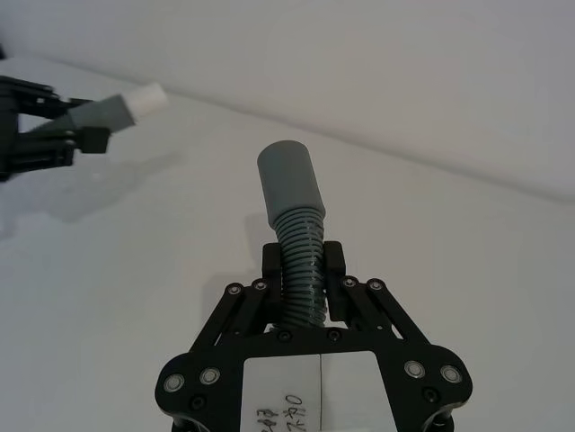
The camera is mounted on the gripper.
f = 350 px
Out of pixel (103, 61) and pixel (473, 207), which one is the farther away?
pixel (103, 61)
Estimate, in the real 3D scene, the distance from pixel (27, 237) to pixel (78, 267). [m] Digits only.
0.060
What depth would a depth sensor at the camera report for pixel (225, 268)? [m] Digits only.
0.279
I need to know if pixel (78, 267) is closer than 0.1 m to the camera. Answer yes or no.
No
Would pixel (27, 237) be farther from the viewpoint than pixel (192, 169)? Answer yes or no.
No
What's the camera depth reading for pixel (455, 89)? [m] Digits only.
0.366
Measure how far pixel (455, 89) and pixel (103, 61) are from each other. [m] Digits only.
0.443
